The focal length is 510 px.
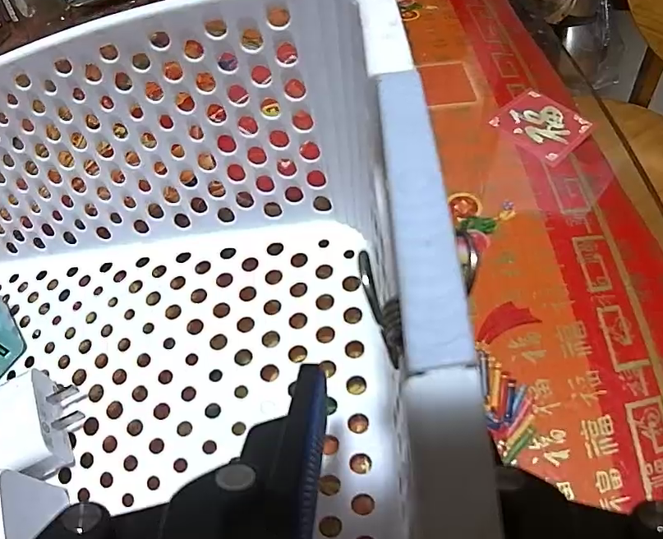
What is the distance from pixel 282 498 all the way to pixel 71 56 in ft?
0.613

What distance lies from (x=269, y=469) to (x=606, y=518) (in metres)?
0.062

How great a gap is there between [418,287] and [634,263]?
194 millimetres

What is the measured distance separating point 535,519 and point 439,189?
5.9 cm

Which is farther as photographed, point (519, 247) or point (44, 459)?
point (519, 247)

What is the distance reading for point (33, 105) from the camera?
19.4cm

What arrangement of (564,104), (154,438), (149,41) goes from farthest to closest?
(564,104) > (154,438) > (149,41)

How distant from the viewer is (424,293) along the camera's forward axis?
3.02 inches

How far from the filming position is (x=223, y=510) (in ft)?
0.243

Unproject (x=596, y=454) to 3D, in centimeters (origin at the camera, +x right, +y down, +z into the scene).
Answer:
(10.5, 7.6, 17.3)

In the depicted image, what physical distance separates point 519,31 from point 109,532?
0.402 m

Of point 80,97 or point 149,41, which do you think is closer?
point 149,41

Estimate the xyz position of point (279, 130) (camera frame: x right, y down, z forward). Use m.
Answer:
(-0.022, -0.058, 0.207)

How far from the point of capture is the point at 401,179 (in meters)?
0.091

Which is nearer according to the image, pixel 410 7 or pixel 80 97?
pixel 80 97

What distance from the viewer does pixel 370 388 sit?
19.5 centimetres

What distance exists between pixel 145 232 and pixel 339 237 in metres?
0.102

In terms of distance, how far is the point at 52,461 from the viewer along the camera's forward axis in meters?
0.179

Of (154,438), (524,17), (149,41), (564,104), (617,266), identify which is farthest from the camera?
(524,17)

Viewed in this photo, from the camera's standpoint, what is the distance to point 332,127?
19.8cm

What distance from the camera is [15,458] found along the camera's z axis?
0.172m

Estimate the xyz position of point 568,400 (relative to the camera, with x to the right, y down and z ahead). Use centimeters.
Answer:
(9.7, 5.5, 18.7)

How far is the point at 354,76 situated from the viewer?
168 mm
